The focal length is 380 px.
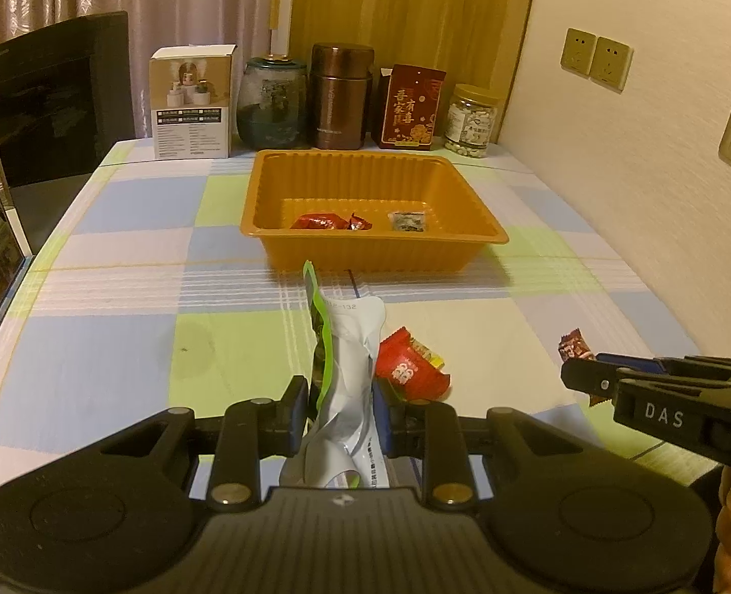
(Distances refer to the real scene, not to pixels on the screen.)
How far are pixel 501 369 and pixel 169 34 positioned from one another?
1.569 meters

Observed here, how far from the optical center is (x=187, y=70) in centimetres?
45.6

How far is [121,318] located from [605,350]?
1.670ft

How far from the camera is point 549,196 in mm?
658

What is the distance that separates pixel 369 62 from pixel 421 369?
1.785ft

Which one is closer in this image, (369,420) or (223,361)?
(369,420)

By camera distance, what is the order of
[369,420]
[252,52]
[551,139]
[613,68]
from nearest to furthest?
[369,420] < [613,68] < [551,139] < [252,52]

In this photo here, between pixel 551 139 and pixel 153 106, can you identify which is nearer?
pixel 153 106

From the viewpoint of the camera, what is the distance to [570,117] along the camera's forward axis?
599 millimetres

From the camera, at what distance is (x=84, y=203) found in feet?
1.408

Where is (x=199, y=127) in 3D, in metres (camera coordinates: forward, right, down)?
(0.528, -0.264, -0.274)

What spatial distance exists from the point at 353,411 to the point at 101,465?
0.096 meters

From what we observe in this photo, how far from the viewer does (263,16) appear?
1.087m

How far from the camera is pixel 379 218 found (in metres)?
0.495

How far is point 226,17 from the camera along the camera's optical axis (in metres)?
1.054

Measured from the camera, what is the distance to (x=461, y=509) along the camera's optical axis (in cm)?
5.8

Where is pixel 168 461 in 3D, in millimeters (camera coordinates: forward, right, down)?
(67, -41, 35)

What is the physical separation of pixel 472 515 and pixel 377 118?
712 millimetres

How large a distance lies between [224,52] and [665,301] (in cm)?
78.0

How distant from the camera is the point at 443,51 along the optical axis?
25.74 inches

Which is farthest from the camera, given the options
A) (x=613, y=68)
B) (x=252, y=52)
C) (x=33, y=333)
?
(x=252, y=52)

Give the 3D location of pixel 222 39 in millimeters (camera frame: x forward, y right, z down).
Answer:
(1111, -523, -970)
